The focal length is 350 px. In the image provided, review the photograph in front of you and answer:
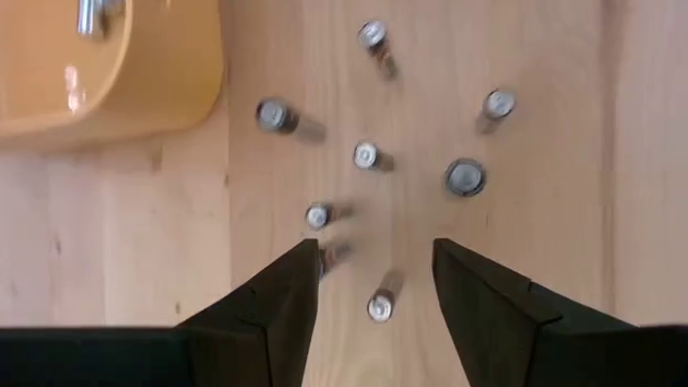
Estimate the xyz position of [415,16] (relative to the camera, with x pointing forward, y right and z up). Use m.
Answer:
(0.176, 0.036, 0.088)

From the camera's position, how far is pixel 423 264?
0.569 ft

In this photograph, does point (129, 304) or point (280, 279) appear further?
point (129, 304)

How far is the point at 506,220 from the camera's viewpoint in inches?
6.46

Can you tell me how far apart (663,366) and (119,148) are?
0.258 meters

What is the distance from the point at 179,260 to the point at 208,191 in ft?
0.147

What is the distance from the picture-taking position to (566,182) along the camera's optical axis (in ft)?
0.518

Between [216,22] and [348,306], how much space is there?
0.562ft

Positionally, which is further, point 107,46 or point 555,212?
point 107,46

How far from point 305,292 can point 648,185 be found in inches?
6.14

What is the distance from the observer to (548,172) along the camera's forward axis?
0.524 ft

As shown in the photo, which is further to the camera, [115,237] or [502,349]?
[115,237]

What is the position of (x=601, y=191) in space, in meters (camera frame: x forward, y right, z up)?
(0.154, 0.114, 0.001)

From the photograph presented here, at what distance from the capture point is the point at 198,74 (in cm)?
17.8

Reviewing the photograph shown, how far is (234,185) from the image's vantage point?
20.0 cm

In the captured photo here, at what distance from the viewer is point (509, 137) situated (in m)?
0.164

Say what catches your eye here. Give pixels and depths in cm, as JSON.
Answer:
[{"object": "batteries", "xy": [367, 155], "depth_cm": 13.9}]

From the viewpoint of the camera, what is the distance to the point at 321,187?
0.614 feet
